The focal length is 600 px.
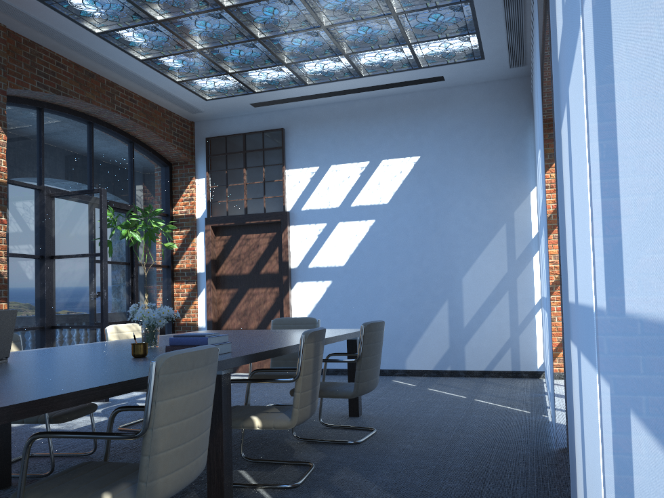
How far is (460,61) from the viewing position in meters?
7.58

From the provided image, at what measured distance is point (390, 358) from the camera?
8428 millimetres

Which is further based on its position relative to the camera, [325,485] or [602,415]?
[325,485]

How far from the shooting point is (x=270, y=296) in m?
9.13

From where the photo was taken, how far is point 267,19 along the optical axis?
20.7 feet

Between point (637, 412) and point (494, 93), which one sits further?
point (494, 93)

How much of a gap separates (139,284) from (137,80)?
2.90 m

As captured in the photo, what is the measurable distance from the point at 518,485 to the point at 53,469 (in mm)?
2882

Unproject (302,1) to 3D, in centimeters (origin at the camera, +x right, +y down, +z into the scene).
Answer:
(-29, -241, 594)

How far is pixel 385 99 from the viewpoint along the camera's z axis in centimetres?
873

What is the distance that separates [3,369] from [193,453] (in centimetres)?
111

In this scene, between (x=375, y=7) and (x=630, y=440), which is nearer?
(x=630, y=440)

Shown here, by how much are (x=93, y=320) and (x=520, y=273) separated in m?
5.39

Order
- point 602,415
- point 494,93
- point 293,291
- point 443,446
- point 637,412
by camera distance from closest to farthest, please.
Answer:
point 637,412
point 602,415
point 443,446
point 494,93
point 293,291

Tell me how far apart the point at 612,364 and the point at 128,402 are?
6564 millimetres

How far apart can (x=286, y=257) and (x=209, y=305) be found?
1.47 m

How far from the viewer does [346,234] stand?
8761mm

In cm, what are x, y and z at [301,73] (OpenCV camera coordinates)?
(-39, -225, 782)

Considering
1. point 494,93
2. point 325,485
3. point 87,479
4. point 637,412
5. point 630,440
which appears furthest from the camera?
point 494,93

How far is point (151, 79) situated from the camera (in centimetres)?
783

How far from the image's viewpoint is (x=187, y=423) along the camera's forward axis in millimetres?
2301

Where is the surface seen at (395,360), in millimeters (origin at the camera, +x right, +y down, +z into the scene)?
(892, 1575, 8401)

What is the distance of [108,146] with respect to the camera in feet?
27.5
